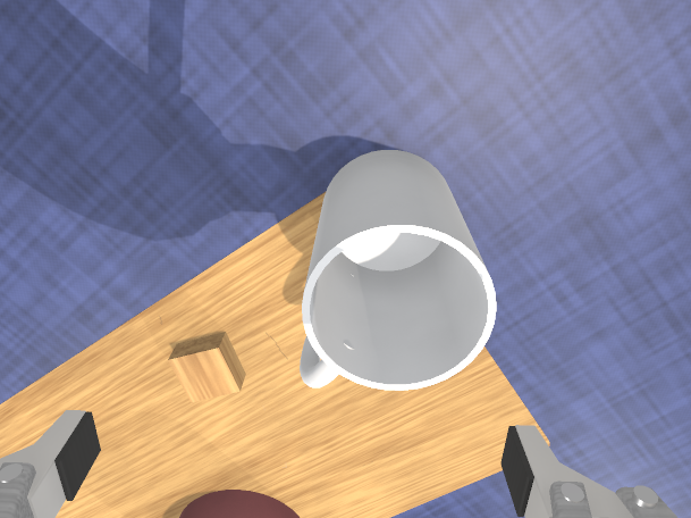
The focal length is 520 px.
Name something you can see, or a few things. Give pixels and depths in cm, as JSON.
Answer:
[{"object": "mug", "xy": [393, 281], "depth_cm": 28.7}, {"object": "block", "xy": [208, 367], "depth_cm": 31.7}]

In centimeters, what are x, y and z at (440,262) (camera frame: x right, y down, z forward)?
(5.0, 0.2, 27.4)

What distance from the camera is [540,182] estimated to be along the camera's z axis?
0.278 meters

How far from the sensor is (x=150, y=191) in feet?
0.942

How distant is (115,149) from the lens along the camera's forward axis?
27.7 cm

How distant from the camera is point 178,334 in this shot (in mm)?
328

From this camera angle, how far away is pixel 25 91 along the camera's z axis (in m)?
0.266

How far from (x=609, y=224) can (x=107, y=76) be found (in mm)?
276

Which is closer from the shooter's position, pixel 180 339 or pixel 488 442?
pixel 180 339

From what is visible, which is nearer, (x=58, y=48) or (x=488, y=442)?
(x=58, y=48)

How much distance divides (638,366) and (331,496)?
0.753ft

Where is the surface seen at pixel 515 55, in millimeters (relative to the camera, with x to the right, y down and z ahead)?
(82, -98, 251)

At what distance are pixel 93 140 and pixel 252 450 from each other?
230 mm

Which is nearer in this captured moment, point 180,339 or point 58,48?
point 58,48

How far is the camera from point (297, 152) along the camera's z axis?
0.902 feet

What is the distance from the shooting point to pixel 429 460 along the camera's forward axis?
36.8cm

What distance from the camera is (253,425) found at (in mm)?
359

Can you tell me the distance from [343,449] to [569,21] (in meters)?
0.293
